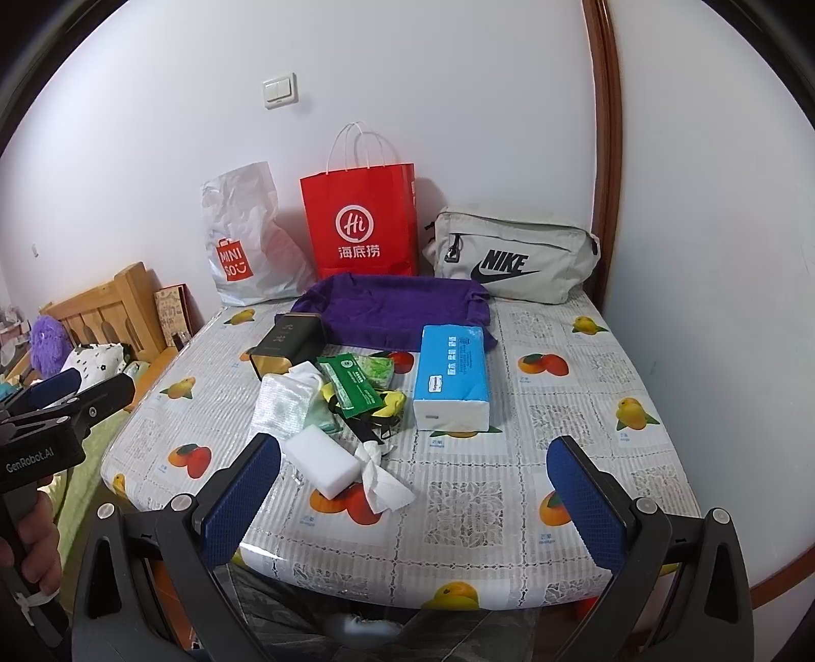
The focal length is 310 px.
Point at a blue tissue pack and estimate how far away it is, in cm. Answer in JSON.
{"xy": [451, 377], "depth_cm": 37.1}
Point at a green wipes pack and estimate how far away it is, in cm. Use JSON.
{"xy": [352, 379], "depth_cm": 41.2}
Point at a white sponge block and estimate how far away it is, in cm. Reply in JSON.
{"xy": [322, 461], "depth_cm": 31.1}
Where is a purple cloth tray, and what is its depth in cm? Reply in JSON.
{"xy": [397, 304], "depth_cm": 63.8}
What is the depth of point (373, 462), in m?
0.328
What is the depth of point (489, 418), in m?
0.390
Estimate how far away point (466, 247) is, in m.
0.630
